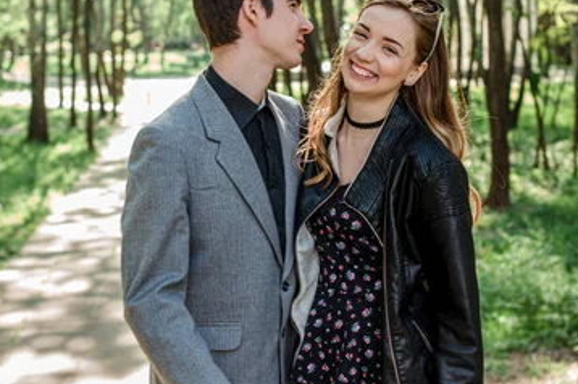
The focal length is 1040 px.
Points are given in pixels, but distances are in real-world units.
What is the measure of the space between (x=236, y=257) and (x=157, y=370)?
324mm

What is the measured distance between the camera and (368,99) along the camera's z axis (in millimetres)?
2669

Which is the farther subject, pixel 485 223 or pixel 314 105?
pixel 485 223

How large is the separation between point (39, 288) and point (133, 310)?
7.73 m

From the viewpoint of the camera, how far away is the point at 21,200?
14790 mm

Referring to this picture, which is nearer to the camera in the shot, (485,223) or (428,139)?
(428,139)

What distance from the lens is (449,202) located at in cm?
244

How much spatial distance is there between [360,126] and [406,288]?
1.54 feet

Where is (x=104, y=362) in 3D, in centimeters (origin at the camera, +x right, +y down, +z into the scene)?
(-133, 122, 742)

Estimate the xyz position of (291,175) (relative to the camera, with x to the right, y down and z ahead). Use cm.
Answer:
(1, -4, 266)

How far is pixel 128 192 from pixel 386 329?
2.24 feet

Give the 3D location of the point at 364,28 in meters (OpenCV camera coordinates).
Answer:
(0.19, -0.42, 2.65)

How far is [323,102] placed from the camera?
2.78 m

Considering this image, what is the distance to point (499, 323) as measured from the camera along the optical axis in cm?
763

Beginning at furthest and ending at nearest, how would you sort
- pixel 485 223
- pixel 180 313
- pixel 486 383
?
pixel 485 223 → pixel 486 383 → pixel 180 313

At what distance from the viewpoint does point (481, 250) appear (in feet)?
33.8

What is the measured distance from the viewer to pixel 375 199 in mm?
2491

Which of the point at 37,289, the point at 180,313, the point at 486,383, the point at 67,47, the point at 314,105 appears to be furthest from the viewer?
the point at 67,47

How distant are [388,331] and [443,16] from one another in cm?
83

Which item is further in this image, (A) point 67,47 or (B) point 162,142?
(A) point 67,47

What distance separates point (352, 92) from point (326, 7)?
883 cm

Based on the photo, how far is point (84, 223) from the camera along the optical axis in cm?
1325

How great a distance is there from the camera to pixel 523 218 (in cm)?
1183
